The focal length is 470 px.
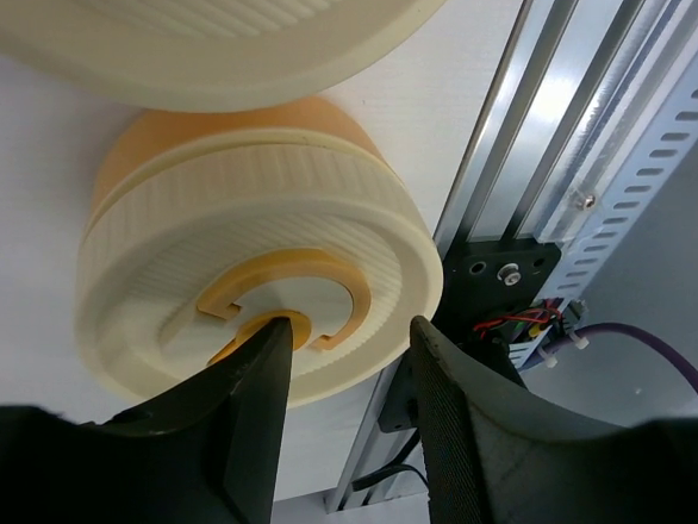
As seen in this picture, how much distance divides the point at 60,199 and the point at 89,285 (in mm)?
73

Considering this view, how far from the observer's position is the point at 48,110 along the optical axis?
14.5 centimetres

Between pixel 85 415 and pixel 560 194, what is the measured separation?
11.44 inches

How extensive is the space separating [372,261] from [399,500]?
1.649 ft

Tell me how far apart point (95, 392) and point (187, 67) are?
0.23 m

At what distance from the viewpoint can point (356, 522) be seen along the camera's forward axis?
0.52m

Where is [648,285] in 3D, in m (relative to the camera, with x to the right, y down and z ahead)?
(0.217, 0.017, 0.336)

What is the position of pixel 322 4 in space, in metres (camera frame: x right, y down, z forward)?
(-0.005, -0.049, 0.088)

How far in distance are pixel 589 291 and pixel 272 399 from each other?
27.8cm

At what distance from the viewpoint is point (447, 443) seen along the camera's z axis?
3.71 inches

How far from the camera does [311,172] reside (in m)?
0.12

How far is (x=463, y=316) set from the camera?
0.28 m

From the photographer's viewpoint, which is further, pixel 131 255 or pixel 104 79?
pixel 131 255

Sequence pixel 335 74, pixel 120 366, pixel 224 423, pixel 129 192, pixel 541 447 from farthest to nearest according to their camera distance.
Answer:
pixel 120 366 > pixel 129 192 > pixel 335 74 > pixel 224 423 > pixel 541 447

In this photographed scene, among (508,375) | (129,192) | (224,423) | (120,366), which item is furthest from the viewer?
(508,375)

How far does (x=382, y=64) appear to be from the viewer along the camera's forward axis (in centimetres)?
16.7

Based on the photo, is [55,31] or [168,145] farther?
[168,145]

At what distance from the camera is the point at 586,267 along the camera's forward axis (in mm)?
297

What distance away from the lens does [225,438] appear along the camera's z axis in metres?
0.08

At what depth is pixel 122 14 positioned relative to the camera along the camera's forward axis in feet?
0.26

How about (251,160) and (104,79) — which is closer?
(104,79)

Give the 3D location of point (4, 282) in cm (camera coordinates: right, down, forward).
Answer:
(-14.0, 0.8, 18.6)

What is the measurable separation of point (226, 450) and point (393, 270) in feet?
0.27
